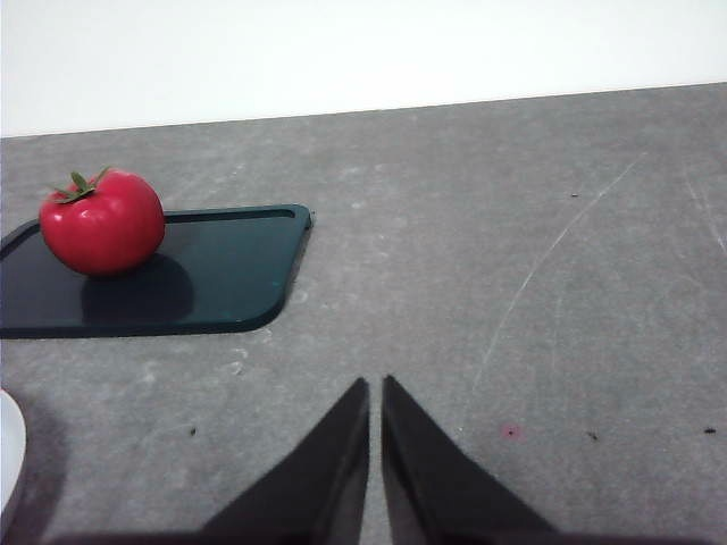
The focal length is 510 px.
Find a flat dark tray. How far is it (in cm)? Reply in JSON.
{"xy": [217, 274], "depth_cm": 37.8}
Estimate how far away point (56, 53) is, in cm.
66.0
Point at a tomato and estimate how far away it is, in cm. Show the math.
Position in the image: (103, 221)
Opposite edges: (96, 176), (109, 274)
Span in the image = sqrt((109 - 96)**2 + (274 - 176)**2) = 99 px
True span ~ 7.1 cm
Distance from the camera = focal length * true span / span in the image = 510 * 7.1 / 99 = 36.6 cm
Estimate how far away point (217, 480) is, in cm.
23.9
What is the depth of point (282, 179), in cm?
52.2
